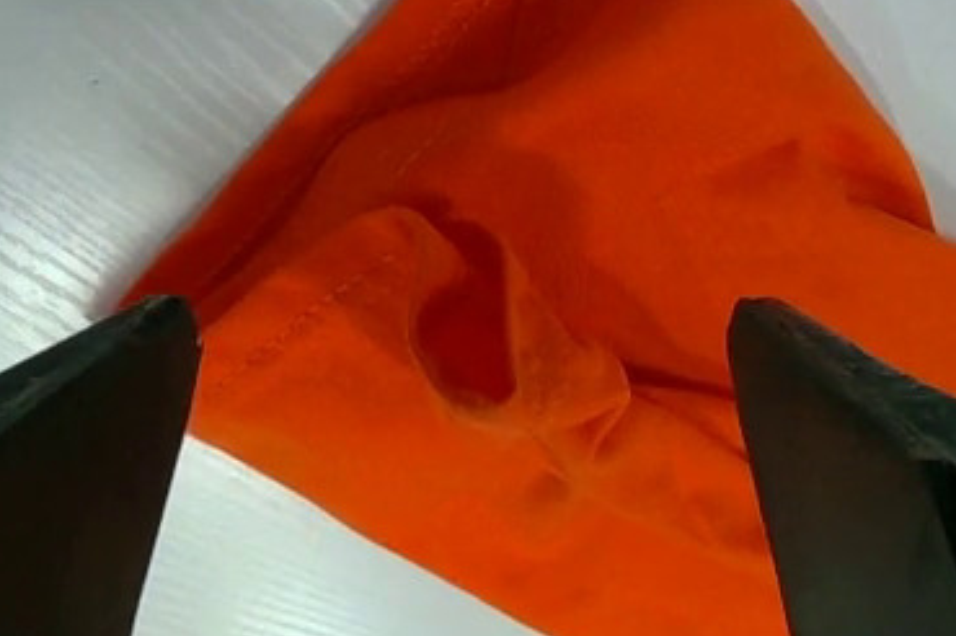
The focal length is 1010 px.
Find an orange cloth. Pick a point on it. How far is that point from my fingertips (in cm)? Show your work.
Where the fingertips would meet: pixel (458, 316), depth ≈ 14.9 cm
Orange cloth: pixel (466, 283), depth ≈ 19.1 cm
Forward = object depth - fingertip depth = 19.1 - 14.9 = 4.2 cm
Right of the fingertips ≈ 0.0 cm
Down from the fingertips ≈ -0.2 cm
Total distance = √(forward² + right² + down²) = √(4.2² + 0.0² + (-0.2)²) = 4.2 cm
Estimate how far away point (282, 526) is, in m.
0.260
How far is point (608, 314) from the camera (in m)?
0.253
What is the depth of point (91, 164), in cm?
19.9
